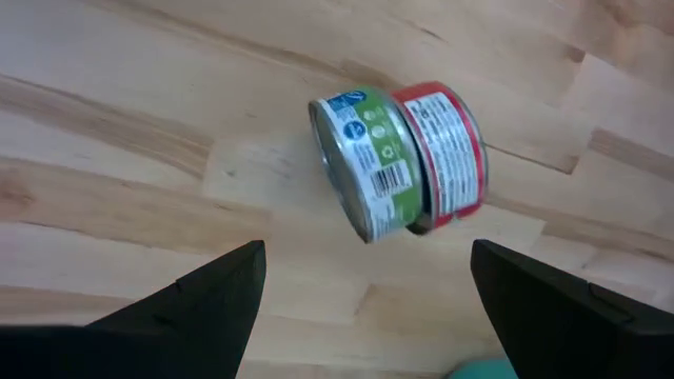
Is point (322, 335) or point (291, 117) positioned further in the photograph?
point (322, 335)

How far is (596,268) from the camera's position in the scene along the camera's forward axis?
35.5cm

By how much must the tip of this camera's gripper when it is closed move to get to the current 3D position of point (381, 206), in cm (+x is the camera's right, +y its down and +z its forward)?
(1.0, -1.2, 5.3)

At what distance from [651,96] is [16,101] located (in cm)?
45.1

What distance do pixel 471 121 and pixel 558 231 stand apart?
0.713ft

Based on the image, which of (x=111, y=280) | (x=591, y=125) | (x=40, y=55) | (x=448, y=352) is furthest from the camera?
(x=448, y=352)

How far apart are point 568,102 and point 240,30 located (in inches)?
9.79

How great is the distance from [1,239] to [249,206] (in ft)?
0.482

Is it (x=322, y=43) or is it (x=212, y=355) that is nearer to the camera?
(x=212, y=355)

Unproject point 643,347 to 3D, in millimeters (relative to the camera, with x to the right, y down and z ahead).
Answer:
(49, 25, 54)

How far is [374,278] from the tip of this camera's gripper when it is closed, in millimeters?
183

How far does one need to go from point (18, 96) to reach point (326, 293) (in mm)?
231

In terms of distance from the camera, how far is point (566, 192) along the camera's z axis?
0.303 m

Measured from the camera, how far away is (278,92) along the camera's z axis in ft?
0.694

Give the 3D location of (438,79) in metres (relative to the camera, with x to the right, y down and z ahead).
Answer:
(0.068, -0.078, 0.233)

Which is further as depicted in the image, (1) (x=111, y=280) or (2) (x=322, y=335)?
(2) (x=322, y=335)

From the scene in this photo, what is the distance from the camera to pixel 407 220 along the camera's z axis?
0.172 meters

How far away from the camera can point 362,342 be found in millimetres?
309

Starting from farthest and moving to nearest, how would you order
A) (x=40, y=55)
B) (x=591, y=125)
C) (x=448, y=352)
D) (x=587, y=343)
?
(x=448, y=352) → (x=591, y=125) → (x=40, y=55) → (x=587, y=343)

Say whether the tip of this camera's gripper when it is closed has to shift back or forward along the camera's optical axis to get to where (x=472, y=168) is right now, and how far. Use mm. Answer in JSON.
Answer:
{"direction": "forward", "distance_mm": 58}

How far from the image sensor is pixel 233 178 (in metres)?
0.225

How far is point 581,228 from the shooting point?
32.6 centimetres

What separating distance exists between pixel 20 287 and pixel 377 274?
0.246 meters

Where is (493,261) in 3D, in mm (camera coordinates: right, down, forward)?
(43, 19, 95)

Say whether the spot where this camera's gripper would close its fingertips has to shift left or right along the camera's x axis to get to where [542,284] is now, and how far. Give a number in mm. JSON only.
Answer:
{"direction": "right", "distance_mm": 35}

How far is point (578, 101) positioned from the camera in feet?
0.882

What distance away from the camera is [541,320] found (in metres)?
0.076
